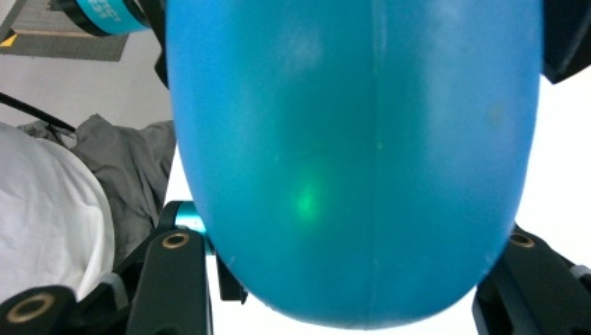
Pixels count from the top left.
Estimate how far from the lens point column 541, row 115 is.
15.0 in
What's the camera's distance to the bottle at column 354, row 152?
1.9 in
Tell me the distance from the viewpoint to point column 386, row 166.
1.9 in
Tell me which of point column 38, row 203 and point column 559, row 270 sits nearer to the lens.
Point column 559, row 270
